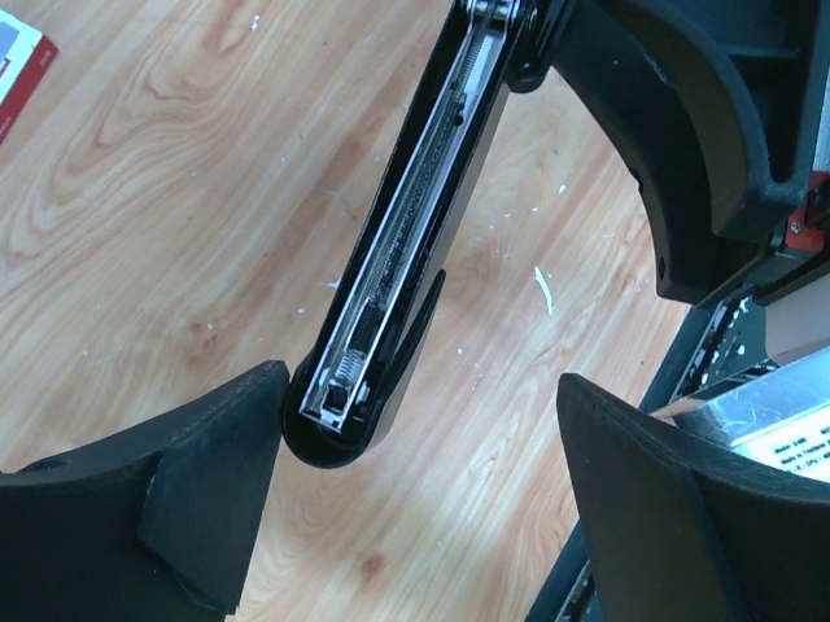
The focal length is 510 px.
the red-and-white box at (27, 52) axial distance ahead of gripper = 6.8 in
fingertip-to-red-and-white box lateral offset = Left by 7.8 in
